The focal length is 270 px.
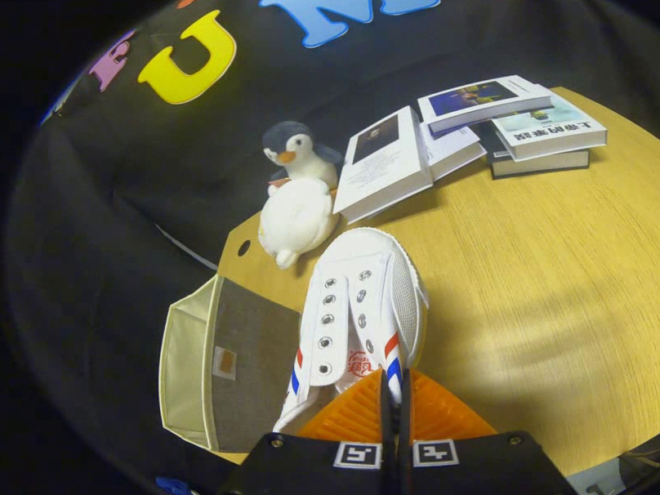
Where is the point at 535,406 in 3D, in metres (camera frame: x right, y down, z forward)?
(0.196, 0.187, 0.164)

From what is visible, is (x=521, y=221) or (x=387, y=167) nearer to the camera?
(x=521, y=221)

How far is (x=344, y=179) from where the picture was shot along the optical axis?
485 mm

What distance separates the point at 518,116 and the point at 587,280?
32.5cm

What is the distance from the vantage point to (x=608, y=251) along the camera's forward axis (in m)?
0.185

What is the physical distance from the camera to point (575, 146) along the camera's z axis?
239 mm

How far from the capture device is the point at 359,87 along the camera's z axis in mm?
566

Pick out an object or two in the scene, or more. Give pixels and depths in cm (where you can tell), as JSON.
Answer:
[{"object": "white shoe", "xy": [359, 305], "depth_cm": 15.6}, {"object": "storage box", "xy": [225, 371], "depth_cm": 26.1}, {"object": "black cloth wall", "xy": [110, 207]}, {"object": "plush penguin", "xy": [298, 191], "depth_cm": 47.7}, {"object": "wooden table", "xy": [584, 289], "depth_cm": 19.0}]

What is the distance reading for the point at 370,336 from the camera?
141 mm

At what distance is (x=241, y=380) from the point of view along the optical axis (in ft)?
0.887

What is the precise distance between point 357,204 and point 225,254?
1.931 feet

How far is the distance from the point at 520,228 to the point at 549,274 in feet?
0.281

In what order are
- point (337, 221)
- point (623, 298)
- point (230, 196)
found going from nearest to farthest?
point (623, 298), point (337, 221), point (230, 196)

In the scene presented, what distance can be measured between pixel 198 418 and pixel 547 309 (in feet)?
1.827

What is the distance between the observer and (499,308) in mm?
251

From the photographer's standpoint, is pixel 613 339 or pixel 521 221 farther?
pixel 521 221

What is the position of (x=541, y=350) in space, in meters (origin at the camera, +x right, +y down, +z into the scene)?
(0.213, 0.123, 0.193)

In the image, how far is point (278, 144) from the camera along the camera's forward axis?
1.596ft
